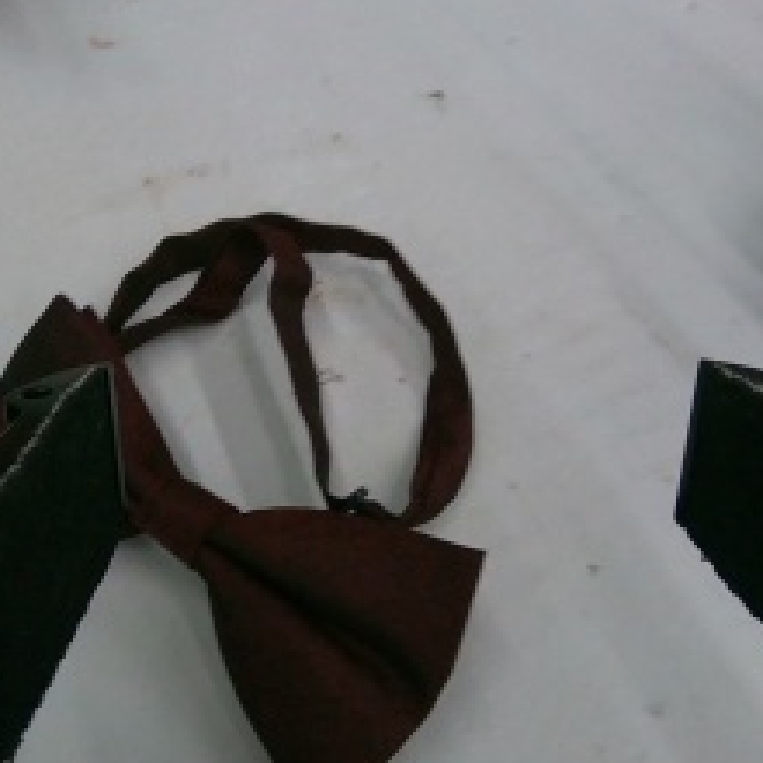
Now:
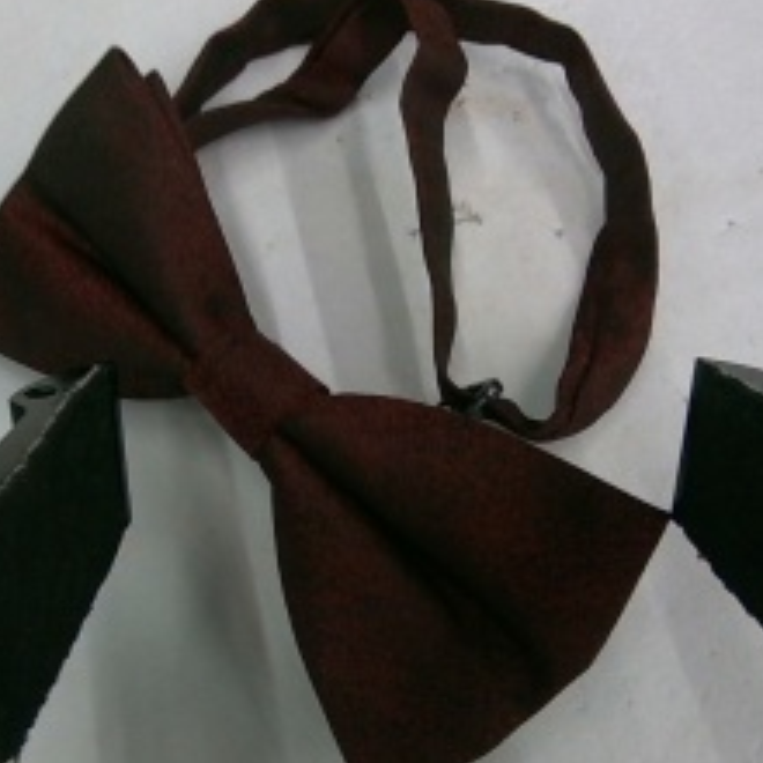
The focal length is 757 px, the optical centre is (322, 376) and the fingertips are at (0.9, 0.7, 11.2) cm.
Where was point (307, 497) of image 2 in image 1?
[232, 587]
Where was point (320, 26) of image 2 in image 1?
[206, 256]
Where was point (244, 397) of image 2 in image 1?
[178, 521]
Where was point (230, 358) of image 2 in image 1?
[164, 497]
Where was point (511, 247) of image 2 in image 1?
[367, 394]
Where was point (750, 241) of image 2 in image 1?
[541, 364]
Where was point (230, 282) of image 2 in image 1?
[160, 446]
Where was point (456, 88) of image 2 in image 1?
[306, 288]
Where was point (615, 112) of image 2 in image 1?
[423, 290]
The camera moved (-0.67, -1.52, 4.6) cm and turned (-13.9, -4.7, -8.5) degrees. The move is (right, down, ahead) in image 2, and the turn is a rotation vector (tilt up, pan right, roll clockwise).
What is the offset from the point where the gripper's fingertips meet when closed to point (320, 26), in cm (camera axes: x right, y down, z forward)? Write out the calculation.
Same point in image 1: (206, 256)
Lens distortion: small
Corrected for the turn = (206, 256) rotated by (13.9, 4.7, 8.5) degrees = (297, 46)
Shift in x = 297 - 320 = -23 px
Pixels from centre = 297 - 322 = -25 px
Depth = (focal length * move right - pixels from centre * move ahead) / shift = (757 * (-0.67) - (-25) * 4.6) / (-23) = (-507.19 - (-115)) / (-23) = -392.19 / (-23) = 17.1 cm
Right of the camera = (x - centre x) * depth / focal length = (320 - 322) * 17.1 / 757 = 0.0 cm
Down from the camera = (y - centre y) * depth / focal length = (26 - 376) * 17.1 / 757 = -7.9 cm
From the fingertips = (right, down, depth) - fingertips = (0.0, -7.9, 17.1) - (0.9, 0.7, 11.2) = (-0.9, -8.6, 5.9) cm
Between the fingers? no
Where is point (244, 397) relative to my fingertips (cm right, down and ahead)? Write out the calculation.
Same point in image 1: (178, 521)
Lens distortion: small
Corrected for the turn = (178, 521) rotated by (13.9, 4.7, 8.5) degrees = (237, 318)
Shift in y = 318 - 397 = -79 px
Pixels from centre = 318 - 376 = -58 px
Depth = (focal length * move down - pixels from centre * move ahead) / shift = (757 * (-1.52) - (-58) * 4.6) / (-79) = (-1150.64 - (-266.8)) / (-79) = -883.84 / (-79) = 11.2 cm
Right of the camera = (x - centre x) * depth / focal length = (244 - 322) * 11.2 / 757 = -1.2 cm
Down from the camera = (y - centre y) * depth / focal length = (397 - 376) * 11.2 / 757 = 0.3 cm
From the fingertips = (right, down, depth) - fingertips = (-1.2, 0.3, 11.2) - (0.9, 0.7, 11.2) = (-2.1, -0.4, 0.0) cm
Between the fingers? maybe
